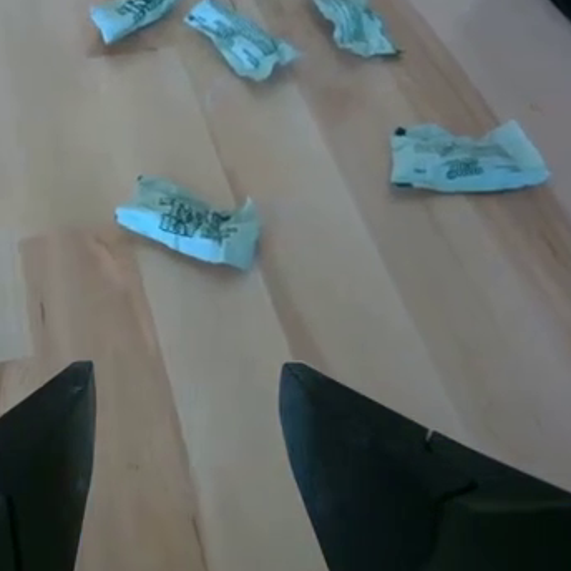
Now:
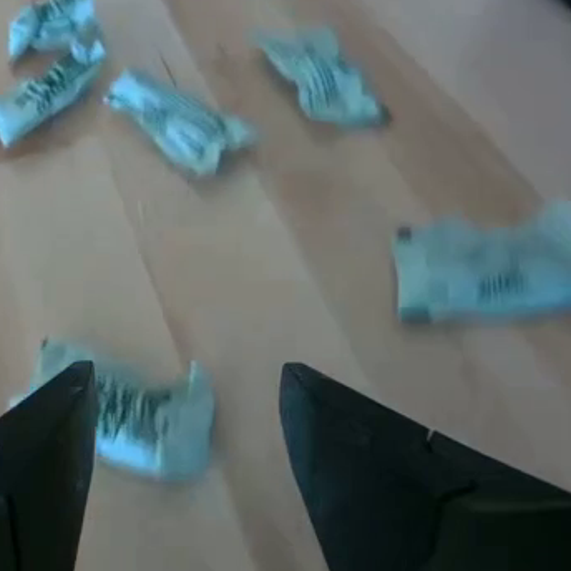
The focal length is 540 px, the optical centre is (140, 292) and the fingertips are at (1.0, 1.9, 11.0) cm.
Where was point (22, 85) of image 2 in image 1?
out of view
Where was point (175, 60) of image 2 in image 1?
out of view
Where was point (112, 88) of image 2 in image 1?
[191, 11]
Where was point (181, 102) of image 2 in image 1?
[246, 26]
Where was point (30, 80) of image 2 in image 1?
out of view
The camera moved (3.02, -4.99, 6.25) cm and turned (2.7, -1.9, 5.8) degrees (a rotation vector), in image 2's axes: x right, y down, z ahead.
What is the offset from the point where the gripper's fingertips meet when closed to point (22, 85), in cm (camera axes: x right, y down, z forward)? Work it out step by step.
In image 1: out of view, so can't triangulate
Depth ~ 20.1 cm
Right of the camera = (x - centre x) * depth / focal length = (22 - 140) * 20.1 / 540 = -4.4 cm
Down from the camera = (y - centre y) * depth / focal length = (85 - 292) * 20.1 / 540 = -7.7 cm
From the fingertips = (right, down, depth) - fingertips = (-4.4, -7.7, 20.1) - (1.0, 1.9, 11.0) = (-5.4, -9.6, 9.1) cm
Would the fingertips close on that exact spot? no
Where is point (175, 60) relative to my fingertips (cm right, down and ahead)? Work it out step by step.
In image 1: out of view, so can't triangulate
Depth ~ 21.2 cm
Right of the camera = (x - centre x) * depth / focal length = (175 - 140) * 21.2 / 540 = 1.4 cm
Down from the camera = (y - centre y) * depth / focal length = (60 - 292) * 21.2 / 540 = -9.1 cm
From the fingertips = (right, down, depth) - fingertips = (1.4, -9.1, 21.2) - (1.0, 1.9, 11.0) = (0.4, -11.0, 10.2) cm
Would the fingertips close on that exact spot? no
